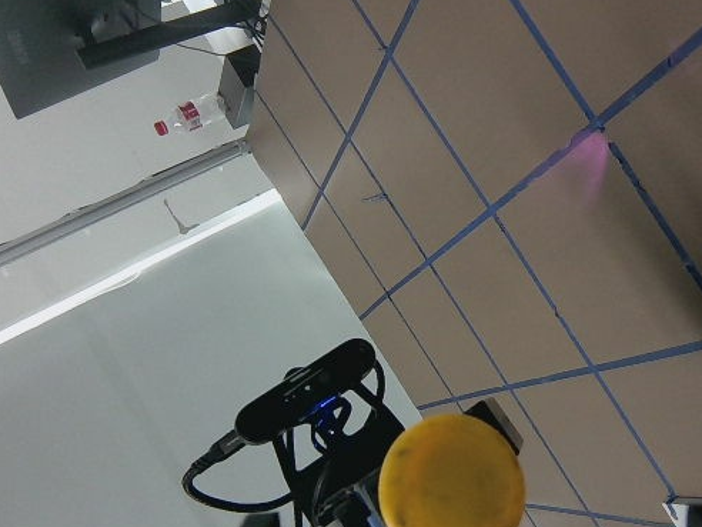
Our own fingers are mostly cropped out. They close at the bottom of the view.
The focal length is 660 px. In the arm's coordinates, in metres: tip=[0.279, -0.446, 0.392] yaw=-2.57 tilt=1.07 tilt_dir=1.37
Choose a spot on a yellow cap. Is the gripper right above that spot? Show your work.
Yellow cap: at (451, 494)
Where the gripper would land: right of the image
Error right in the image ≈ -0.018 m
Error up in the image ≈ -0.021 m
Image right, in the arm's axes = (cos(yaw), sin(yaw)) = (cos(-2.57), sin(-2.57)) = (-0.841, -0.541)
Image up, in the arm's axes = (-sin(yaw), cos(yaw)) = (0.541, -0.841)
Move = error right × image right + error up × image up = -0.018 × (-0.841, -0.541) + (-0.021) × (0.541, -0.841) = (0.004, 0.027) m
New position = tip + move = (0.279, -0.446) + (0.004, 0.027) = (0.283, -0.419) m
Distance to move = √(0.004² + 0.027²) = 0.027 m
Lined up (within 0.02 m)? 0.027 ≥ 0.02, so no
